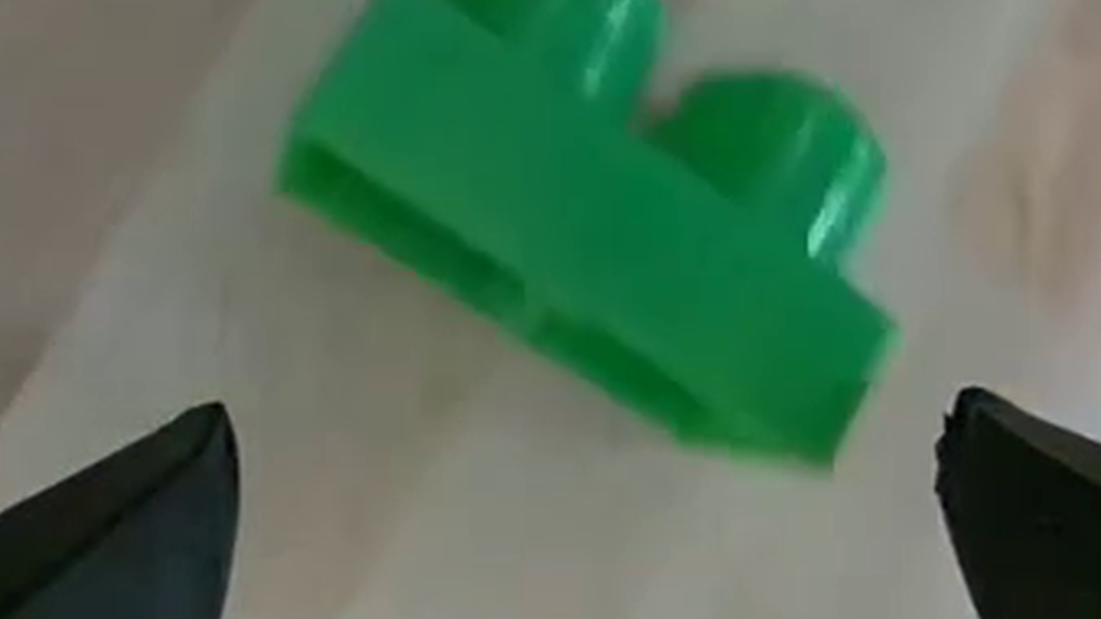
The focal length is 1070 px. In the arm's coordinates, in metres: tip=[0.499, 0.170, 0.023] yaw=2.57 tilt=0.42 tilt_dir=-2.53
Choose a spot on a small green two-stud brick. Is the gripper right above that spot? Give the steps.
Small green two-stud brick: pixel (591, 223)
Spot straight below the gripper: (559, 433)
Offset right in the picture ~ -0.003 m
Offset up in the picture ~ 0.025 m
Picture right, in the arm's axes = (cos(yaw), sin(yaw)) = (cos(2.57), sin(2.57)) = (-0.841, 0.541)
Picture up, in the arm's axes = (-sin(yaw), cos(yaw)) = (-0.541, -0.841)
Move = offset right * picture right + offset up * picture up = -0.003 * (-0.841, 0.541) + 0.025 * (-0.541, -0.841) = (-0.011, -0.023) m
Goal = tip + move = (0.499, 0.170) + (-0.011, -0.023) = (0.488, 0.147) m
Distance to move = sqrt((-0.011)**2 + (-0.023)**2) = 0.025 m
Lined up (within 0.02 m)? 0.025 >= 0.02, so no
